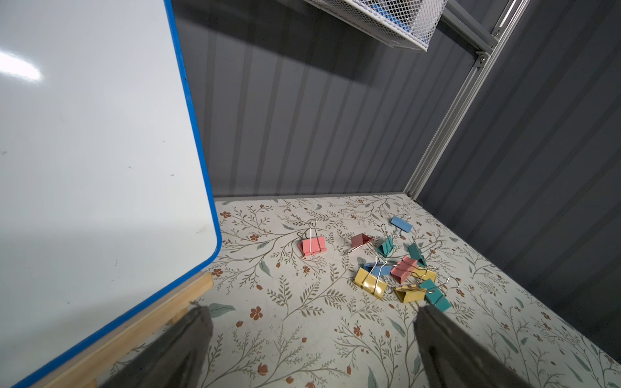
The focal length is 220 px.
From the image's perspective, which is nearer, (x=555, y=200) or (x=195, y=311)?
(x=195, y=311)

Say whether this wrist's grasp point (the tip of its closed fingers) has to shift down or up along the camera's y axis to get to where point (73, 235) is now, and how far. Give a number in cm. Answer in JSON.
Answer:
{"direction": "up", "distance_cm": 2.5}

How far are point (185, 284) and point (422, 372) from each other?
0.309 meters

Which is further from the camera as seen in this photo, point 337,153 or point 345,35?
point 337,153

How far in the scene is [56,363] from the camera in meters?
0.136

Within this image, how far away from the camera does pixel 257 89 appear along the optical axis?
1.323ft

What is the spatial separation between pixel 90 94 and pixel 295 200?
1.345 feet

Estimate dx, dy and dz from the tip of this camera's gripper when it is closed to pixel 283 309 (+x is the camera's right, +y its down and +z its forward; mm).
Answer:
(-37, 99, 204)

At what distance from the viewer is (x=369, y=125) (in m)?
0.576

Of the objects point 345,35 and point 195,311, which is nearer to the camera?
point 195,311

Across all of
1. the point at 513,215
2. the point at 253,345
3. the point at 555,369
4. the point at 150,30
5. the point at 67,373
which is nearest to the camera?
the point at 67,373

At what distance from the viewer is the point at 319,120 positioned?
0.499m

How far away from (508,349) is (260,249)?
0.434 m

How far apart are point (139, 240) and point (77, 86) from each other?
10.3cm

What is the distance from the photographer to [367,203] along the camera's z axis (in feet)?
2.033

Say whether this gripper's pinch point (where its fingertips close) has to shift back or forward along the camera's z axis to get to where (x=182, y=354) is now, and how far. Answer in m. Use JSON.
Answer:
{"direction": "back", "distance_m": 0.019}

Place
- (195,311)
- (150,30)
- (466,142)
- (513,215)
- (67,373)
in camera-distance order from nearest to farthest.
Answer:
(195,311)
(67,373)
(150,30)
(513,215)
(466,142)

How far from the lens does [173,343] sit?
0.235 ft

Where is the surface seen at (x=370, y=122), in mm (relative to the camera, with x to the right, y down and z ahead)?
(159, -175, 573)

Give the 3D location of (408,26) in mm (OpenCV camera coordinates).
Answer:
(151, -240, 335)

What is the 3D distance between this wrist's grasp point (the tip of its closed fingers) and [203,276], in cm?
14.8

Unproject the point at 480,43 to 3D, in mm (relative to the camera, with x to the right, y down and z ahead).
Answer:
(440, -362, 563)

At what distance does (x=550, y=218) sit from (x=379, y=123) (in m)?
0.464

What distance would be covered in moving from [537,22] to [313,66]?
591 mm

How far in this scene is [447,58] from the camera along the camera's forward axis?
0.574 meters

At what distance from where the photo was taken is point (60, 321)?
137 millimetres

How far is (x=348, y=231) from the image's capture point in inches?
19.24
